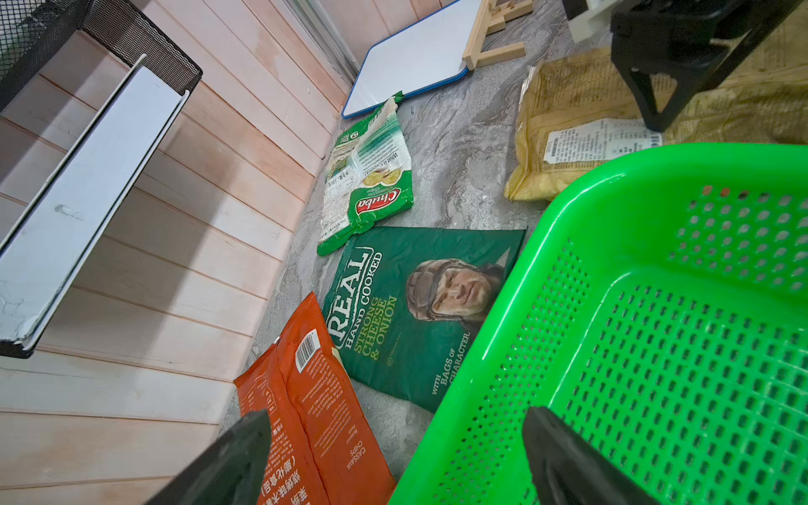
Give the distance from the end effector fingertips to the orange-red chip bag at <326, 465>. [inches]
10.6 inches.
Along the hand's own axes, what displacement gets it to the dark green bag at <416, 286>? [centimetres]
2.3 centimetres to the right; 8.9 centimetres down; 21.7 centimetres forward.
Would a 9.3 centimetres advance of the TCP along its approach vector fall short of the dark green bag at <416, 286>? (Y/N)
Y.
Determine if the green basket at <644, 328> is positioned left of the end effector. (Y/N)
N.
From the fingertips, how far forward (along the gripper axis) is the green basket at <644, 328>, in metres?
0.104 metres.
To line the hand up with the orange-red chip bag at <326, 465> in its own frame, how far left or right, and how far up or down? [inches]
2.9 inches to the left; 9.2 inches down.
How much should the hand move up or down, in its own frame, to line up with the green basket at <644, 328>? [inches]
2.1 inches down.
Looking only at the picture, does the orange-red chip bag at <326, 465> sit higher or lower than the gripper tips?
Lower.
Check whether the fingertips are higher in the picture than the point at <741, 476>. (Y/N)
Y.
